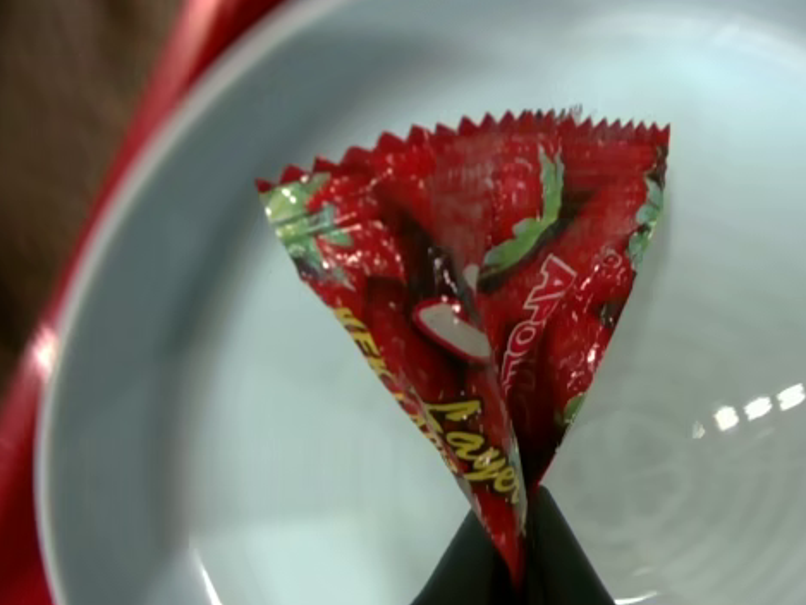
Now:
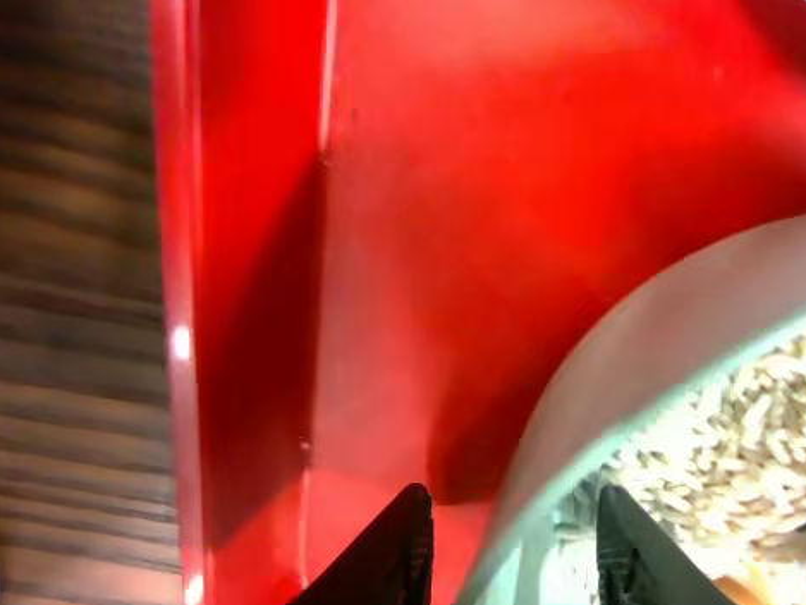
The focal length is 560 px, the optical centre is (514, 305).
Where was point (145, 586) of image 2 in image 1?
out of view
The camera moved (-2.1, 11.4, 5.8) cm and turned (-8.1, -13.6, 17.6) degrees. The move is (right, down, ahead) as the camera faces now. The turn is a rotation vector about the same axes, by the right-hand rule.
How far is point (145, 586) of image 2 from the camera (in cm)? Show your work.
Match in image 1: out of view, so can't triangulate
Depth ≈ 11.6 cm
